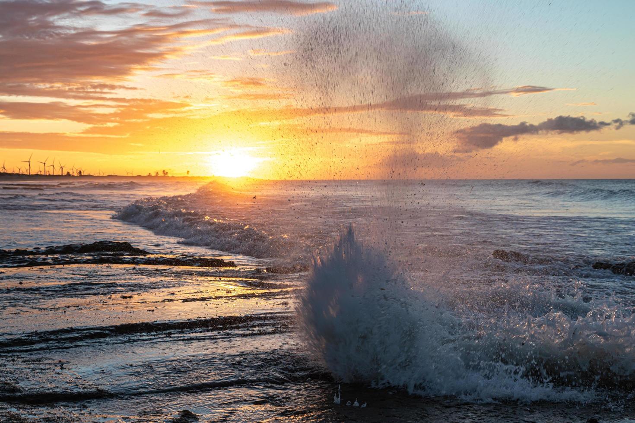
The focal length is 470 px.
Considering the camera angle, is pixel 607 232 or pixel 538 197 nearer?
pixel 607 232

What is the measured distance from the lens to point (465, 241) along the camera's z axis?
18.4 meters

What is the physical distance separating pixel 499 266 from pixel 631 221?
63.4ft

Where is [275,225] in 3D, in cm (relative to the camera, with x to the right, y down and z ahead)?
(-206, 69, 2338)

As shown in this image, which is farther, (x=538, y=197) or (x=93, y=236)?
(x=538, y=197)

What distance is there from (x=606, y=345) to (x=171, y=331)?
5.63m

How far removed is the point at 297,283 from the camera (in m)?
10.9

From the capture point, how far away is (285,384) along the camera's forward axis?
16.4 feet

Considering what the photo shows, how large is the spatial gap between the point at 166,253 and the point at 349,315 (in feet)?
37.3

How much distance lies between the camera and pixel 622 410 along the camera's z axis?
4.58 m

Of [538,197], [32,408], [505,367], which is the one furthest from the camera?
[538,197]

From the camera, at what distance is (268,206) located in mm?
40312

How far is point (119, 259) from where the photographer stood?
13.5 m

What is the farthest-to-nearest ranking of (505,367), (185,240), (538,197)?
(538,197), (185,240), (505,367)

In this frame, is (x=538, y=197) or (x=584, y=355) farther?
(x=538, y=197)

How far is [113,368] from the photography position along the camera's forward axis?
209 inches

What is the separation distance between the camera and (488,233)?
70.5ft

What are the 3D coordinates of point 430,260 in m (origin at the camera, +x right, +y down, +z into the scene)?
(3.39, 1.47, 14.20)

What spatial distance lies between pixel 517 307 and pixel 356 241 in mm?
4062

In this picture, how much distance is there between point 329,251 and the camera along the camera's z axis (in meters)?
5.98

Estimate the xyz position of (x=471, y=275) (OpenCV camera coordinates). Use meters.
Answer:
(3.83, 1.60, 11.80)

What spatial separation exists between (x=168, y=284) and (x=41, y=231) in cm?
1387

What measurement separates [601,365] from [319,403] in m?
3.33
